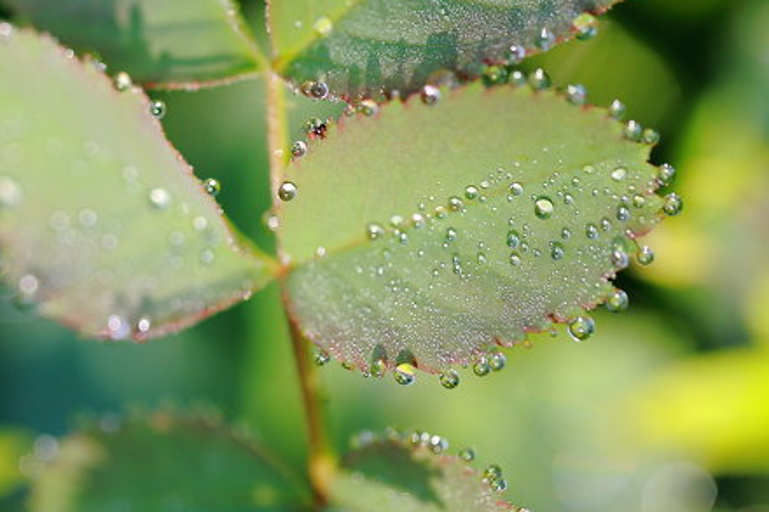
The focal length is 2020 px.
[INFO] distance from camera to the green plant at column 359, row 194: 8.4 cm
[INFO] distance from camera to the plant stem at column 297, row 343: 8.9 cm
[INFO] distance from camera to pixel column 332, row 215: 8.5 cm
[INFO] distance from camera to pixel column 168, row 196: 8.6 cm
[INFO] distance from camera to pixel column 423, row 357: 7.9 cm
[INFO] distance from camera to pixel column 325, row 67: 8.6 cm
